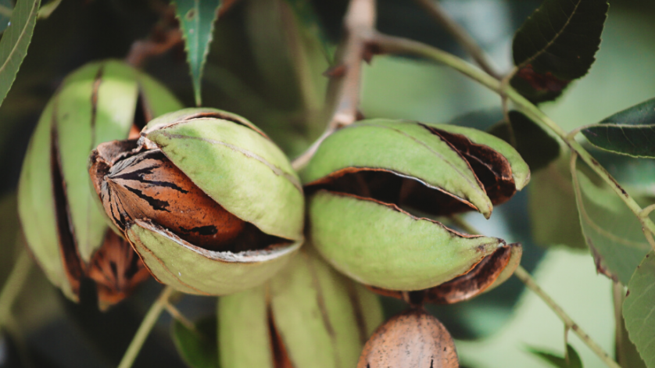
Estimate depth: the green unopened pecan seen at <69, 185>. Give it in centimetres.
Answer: Somewhere near 17.2 cm.
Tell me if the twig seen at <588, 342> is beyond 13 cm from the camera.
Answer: Yes.
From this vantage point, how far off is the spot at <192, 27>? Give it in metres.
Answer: Estimated at 0.183 m.
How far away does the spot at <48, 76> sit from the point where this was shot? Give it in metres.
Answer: I'd say 0.251 m.
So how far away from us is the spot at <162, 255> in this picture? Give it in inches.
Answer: It's roughly 5.8 in from the lens.
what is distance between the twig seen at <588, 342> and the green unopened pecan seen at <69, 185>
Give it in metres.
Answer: ~0.115 m
